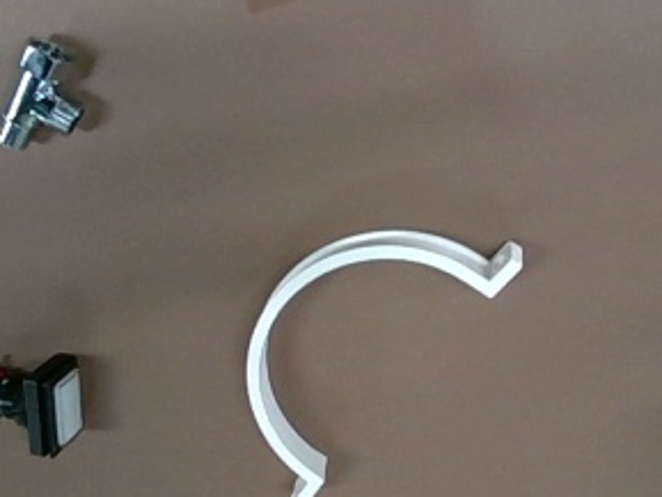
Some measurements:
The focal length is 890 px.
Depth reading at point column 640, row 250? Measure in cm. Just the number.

47.2

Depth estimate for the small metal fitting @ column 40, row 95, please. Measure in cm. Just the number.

45.8

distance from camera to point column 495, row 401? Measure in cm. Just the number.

51.1

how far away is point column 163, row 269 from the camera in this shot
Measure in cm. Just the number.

50.0

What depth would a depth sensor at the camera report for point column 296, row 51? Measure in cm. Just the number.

45.1

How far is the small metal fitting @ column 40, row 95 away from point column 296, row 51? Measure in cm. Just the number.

13.3

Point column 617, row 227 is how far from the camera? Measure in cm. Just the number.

46.8

